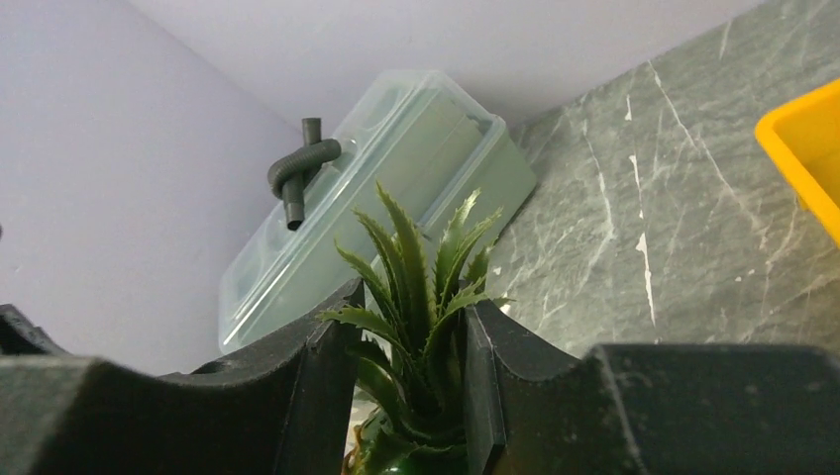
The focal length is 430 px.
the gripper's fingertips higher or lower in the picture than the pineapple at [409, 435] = higher
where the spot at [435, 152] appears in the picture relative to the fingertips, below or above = above
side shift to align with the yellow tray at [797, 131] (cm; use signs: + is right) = 29.7
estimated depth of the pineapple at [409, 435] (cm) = 14.3
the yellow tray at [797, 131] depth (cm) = 33.6
